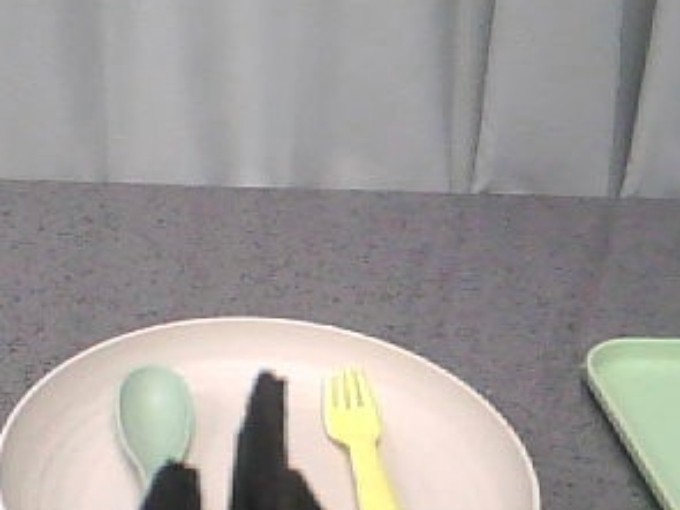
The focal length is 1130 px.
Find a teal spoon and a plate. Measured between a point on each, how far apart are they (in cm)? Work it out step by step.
Teal spoon: pixel (155, 405), depth ~ 51.2 cm
Plate: pixel (68, 492), depth ~ 47.9 cm
Gap across the image ~ 4.8 cm
Depth gap = 51.2 - 47.9 = 3.3 cm
Distance = sqrt(gap across the image**2 + depth gap**2) = sqrt(4.8**2 + 3.3**2) = 5.8 cm
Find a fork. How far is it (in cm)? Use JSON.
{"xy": [349, 409], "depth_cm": 53.3}
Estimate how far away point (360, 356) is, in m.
0.551
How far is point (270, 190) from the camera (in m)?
0.789
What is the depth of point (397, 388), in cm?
53.7
